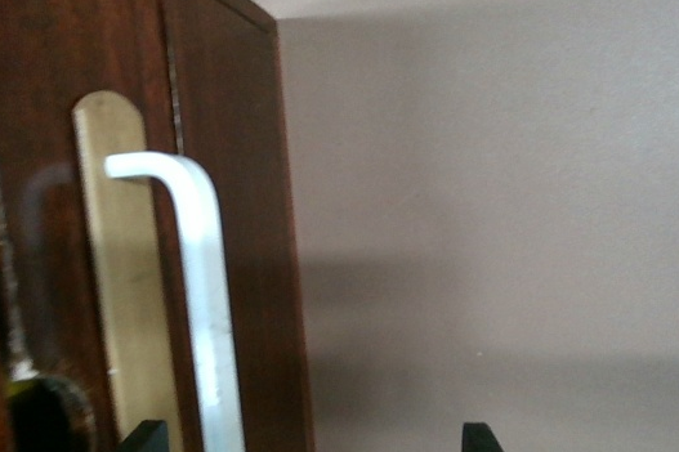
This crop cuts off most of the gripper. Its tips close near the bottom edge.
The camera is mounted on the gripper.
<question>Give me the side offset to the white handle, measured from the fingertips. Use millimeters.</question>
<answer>left 38</answer>
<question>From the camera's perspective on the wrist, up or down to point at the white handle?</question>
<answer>up</answer>
